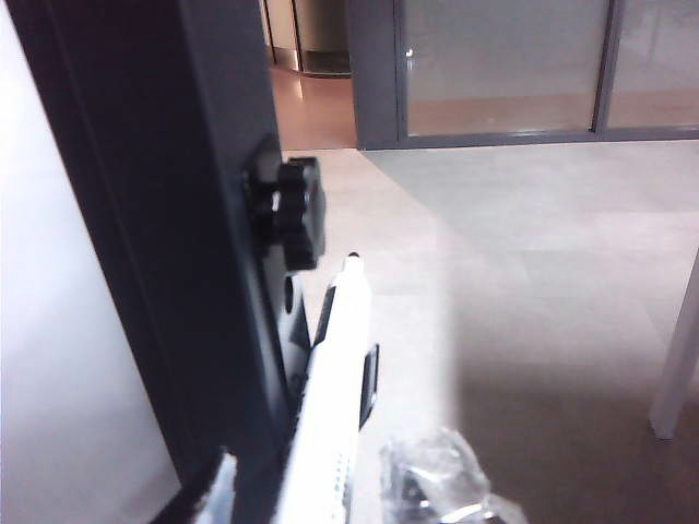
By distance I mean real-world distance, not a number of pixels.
**I want to know how far pixel (549, 51) is from pixel (256, 237).**
2.69m

**Give me the depth of pixel (508, 243).**
1.79m

**Estimate depth: pixel (655, 59).**
2.35m

**how far apart pixel (655, 59) and pixel (508, 243)**
1.37m

